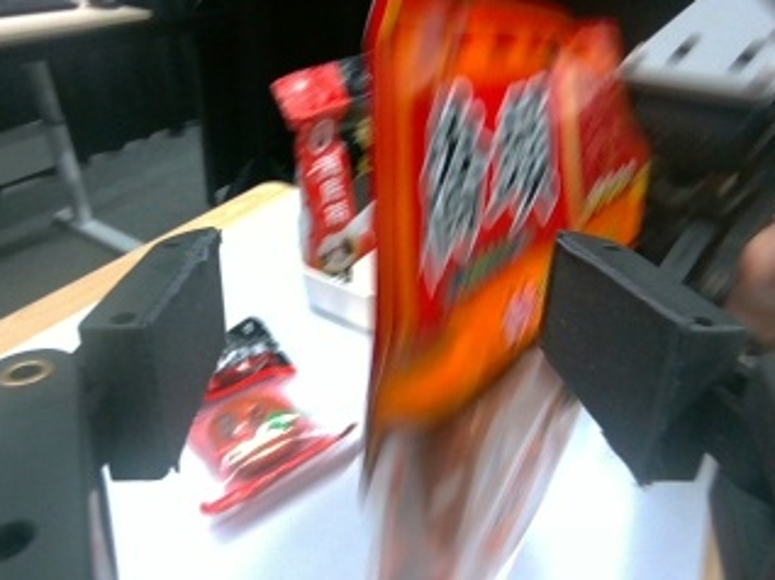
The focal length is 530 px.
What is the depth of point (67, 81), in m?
2.093
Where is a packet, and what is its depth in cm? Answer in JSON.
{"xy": [320, 93], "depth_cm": 38.4}
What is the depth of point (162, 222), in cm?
193.2
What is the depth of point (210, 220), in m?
0.654
